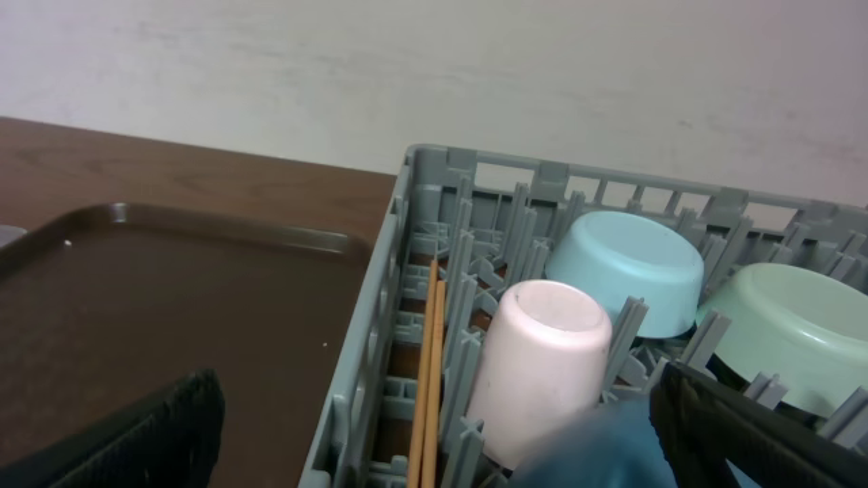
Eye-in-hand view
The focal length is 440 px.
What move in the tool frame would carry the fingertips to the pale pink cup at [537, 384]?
Right: 51 mm, then down: 78 mm, then forward: 91 mm.
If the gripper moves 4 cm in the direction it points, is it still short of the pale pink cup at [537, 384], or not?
Yes.
